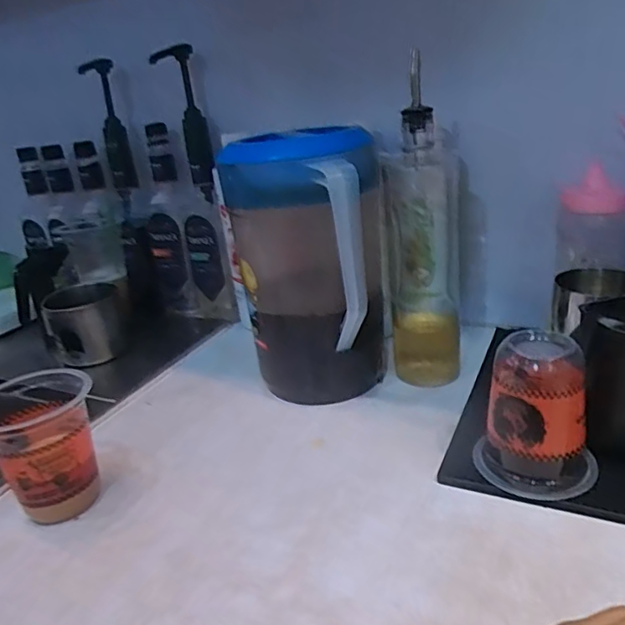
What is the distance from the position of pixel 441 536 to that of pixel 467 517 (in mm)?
27

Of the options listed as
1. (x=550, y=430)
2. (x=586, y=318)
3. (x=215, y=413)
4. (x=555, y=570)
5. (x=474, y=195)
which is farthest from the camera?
(x=474, y=195)

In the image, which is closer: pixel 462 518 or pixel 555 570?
pixel 555 570

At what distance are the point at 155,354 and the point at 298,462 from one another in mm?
355

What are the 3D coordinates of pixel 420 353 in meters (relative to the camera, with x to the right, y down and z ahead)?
(0.119, 0.045, 0.595)

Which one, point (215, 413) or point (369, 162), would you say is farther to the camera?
point (215, 413)

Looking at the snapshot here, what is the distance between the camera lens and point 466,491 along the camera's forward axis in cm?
42.3

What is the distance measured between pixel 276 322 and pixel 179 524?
216mm

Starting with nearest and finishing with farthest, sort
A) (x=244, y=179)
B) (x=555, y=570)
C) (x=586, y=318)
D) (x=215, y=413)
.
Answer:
(x=555, y=570) < (x=586, y=318) < (x=244, y=179) < (x=215, y=413)

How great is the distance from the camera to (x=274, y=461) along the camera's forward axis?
18.84 inches

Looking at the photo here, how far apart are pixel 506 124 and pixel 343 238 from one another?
290 mm

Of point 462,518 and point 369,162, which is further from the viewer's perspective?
point 369,162

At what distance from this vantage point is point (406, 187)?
22.32 inches

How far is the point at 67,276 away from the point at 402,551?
66.5 centimetres

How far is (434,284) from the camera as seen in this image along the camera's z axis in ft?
2.04

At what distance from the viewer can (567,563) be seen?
1.166 ft

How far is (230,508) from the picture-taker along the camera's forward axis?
0.43 meters

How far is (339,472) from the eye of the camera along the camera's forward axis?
1.502 feet

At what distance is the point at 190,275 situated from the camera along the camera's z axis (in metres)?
0.81

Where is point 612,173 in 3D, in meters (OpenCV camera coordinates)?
(0.316, -0.147, 0.572)

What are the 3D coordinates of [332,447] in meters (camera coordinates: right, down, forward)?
(0.018, 0.123, 0.495)

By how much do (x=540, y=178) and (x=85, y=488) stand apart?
0.56 meters

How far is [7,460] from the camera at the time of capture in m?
0.41
